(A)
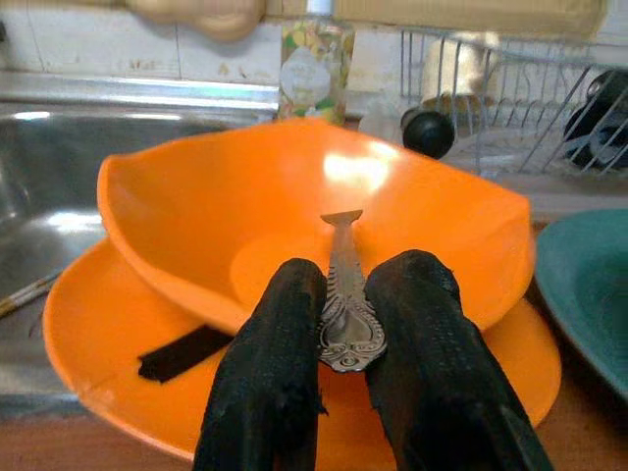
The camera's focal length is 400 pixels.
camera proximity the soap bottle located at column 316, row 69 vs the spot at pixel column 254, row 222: the spot at pixel column 254, row 222
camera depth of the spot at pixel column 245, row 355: 7 cm
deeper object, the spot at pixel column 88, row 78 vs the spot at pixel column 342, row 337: the spot at pixel column 88, row 78
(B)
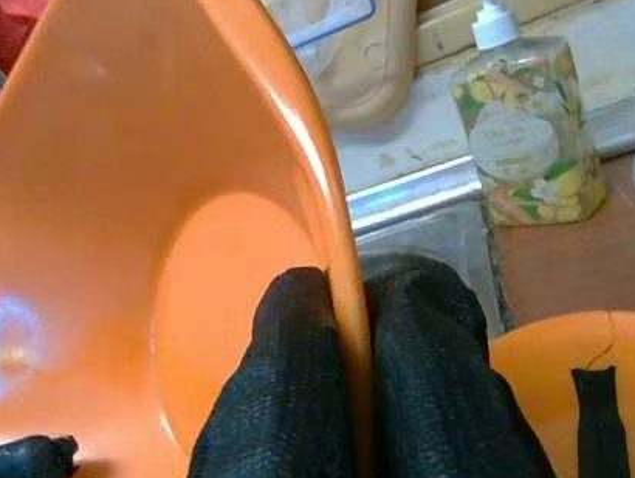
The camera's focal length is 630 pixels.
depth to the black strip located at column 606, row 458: 24 cm
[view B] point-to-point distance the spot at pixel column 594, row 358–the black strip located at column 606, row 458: 5 cm
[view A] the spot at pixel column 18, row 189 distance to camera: 49 cm
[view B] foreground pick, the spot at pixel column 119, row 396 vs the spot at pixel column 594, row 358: the spot at pixel column 119, row 396
